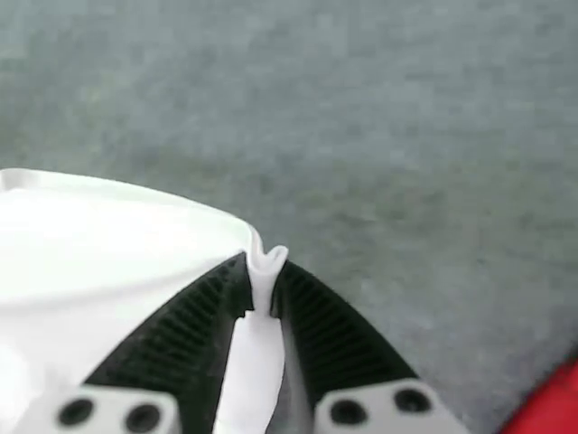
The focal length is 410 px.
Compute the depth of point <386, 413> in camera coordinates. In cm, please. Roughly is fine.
7
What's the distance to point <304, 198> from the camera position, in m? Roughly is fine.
0.17
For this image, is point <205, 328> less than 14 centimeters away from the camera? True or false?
true
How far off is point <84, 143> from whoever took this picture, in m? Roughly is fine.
0.16
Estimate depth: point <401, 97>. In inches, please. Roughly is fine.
6
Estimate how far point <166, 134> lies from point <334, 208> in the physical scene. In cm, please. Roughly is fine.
7
